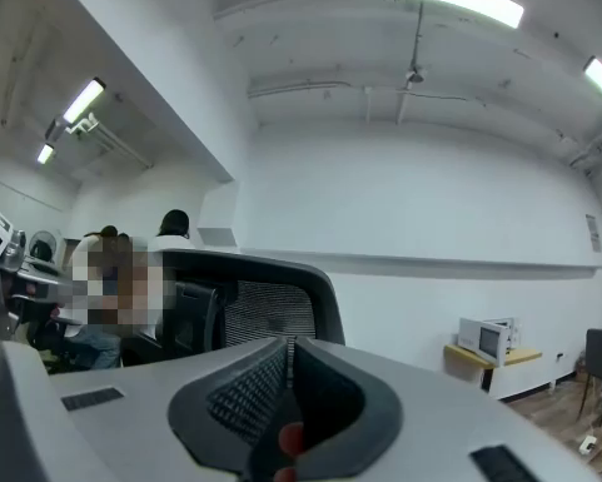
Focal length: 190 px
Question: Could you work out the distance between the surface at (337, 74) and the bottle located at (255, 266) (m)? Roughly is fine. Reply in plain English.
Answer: This image doesn't seem to have a bottle in it.

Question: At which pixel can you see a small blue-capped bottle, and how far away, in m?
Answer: I can't find the small blue-capped bottle in this picture.

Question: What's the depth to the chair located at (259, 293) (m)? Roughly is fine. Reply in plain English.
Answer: Maybe 0.2 m.

